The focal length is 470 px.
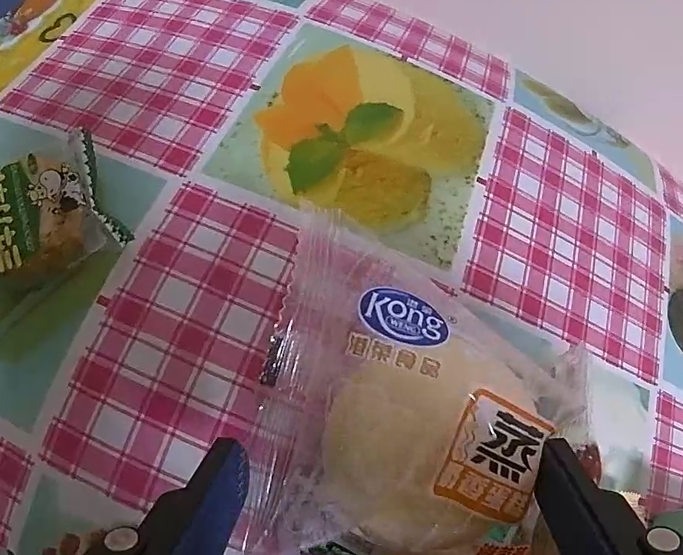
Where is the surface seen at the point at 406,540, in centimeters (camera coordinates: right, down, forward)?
(1.3, 5.7, 9.0)

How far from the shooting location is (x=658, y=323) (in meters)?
0.215

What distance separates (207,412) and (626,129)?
0.305 metres

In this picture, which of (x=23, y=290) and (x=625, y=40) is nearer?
(x=23, y=290)

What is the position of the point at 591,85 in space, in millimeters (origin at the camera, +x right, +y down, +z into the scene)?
(157, -129, 257)

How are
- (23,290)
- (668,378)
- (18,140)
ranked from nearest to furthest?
(23,290) → (18,140) → (668,378)

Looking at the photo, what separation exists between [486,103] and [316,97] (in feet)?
0.312

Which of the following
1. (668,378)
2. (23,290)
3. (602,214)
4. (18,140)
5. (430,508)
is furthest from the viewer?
(602,214)

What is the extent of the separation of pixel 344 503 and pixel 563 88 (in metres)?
0.285

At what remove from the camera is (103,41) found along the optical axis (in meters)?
0.215

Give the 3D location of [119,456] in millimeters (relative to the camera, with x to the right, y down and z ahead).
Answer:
(-75, 57, 135)

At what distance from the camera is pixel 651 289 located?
0.222m

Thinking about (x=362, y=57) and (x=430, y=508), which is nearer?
(x=430, y=508)

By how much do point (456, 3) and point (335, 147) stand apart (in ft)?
0.453

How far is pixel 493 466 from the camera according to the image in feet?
0.300

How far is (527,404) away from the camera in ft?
0.328

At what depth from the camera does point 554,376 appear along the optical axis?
183 mm

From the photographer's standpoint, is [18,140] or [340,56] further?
[340,56]

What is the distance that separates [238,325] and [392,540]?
97 millimetres

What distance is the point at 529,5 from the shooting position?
0.234m

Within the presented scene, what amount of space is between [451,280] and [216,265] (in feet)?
0.313

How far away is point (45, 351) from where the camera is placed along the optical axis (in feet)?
0.471

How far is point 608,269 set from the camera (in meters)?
0.219
